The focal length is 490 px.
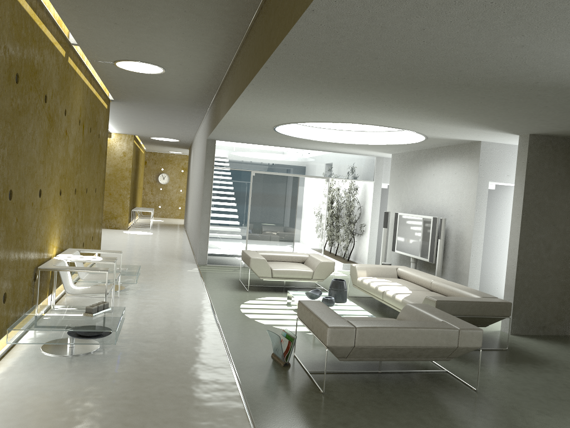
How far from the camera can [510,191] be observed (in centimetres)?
793

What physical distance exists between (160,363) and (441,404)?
8.19 feet

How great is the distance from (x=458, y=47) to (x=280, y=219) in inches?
311

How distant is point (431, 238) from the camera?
27.4ft

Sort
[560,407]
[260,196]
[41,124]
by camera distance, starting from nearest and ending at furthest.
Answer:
[560,407], [41,124], [260,196]

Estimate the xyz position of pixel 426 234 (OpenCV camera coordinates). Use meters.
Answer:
(2.45, 0.36, 8.54)

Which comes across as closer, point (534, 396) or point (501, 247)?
point (534, 396)

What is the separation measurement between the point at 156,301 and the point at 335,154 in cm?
580

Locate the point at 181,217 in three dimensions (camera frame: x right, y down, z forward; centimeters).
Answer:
(-533, 19, 2532)

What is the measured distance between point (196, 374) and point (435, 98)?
346cm

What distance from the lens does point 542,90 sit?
423 cm

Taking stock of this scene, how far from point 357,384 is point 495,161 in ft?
15.7

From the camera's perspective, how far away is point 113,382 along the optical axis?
159 inches

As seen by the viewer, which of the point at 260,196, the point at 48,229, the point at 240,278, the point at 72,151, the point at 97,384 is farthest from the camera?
the point at 260,196

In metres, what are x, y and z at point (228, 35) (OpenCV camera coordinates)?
(-0.61, -1.92, 5.33)

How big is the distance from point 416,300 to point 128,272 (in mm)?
4156

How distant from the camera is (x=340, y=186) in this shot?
13279mm

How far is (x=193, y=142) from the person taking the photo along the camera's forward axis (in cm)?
1746

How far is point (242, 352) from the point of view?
5050mm

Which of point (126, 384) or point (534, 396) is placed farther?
point (534, 396)

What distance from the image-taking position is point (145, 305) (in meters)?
6.68

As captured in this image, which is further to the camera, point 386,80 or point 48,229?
point 48,229

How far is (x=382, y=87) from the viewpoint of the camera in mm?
4590
